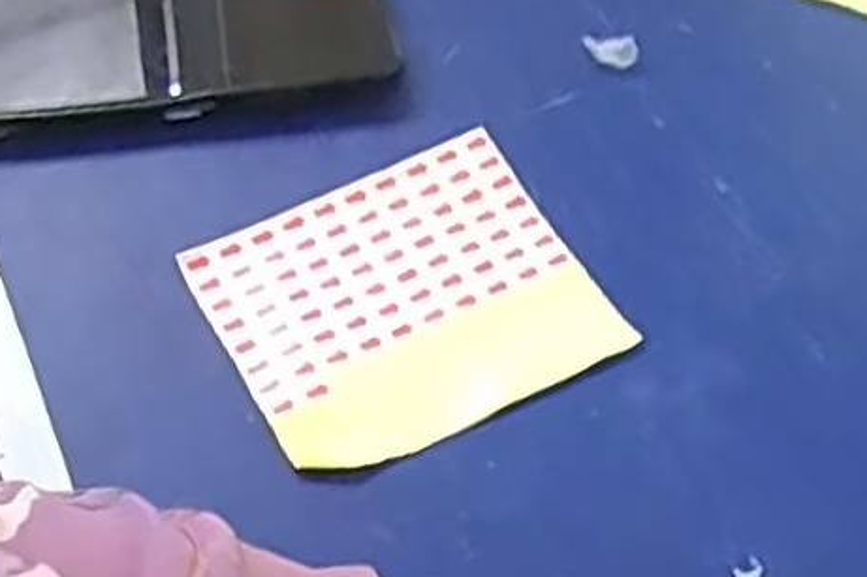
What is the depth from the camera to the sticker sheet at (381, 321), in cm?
42.4
